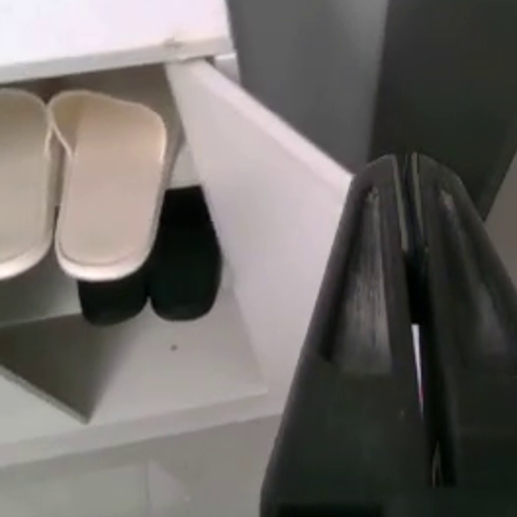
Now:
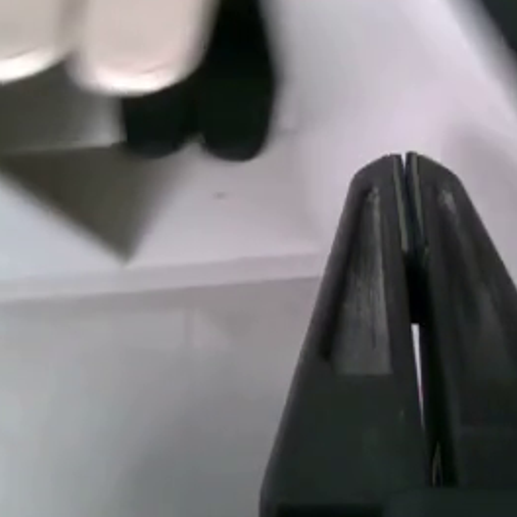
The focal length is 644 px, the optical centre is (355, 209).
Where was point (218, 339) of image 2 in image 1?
[177, 490]
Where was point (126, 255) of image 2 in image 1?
[86, 414]
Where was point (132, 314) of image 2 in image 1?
[90, 473]
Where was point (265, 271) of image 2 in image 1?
[219, 416]
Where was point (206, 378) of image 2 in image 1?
out of view
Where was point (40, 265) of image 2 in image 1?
[3, 433]
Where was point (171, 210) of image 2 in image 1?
[127, 367]
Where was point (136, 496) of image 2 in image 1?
out of view
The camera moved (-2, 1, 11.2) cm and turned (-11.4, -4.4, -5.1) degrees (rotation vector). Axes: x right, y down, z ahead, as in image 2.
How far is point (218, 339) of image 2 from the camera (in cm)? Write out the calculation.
Same point in image 1: (177, 490)
Lens distortion: small
Without the rotation = (177, 490) rotated by (11.4, 4.4, 5.1) degrees = (221, 331)
Disparity in y = 331 - 339 = -8 px, too small to triangulate
Estimated depth: about 99.2 cm
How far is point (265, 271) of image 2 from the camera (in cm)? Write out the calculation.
Same point in image 1: (219, 416)
Lens distortion: small
Without the rotation = (219, 416) rotated by (11.4, 4.4, 5.1) degrees = (263, 270)
Disparity in x = 263 - 265 = -2 px, too small to triangulate
Estimated depth: about 99.6 cm
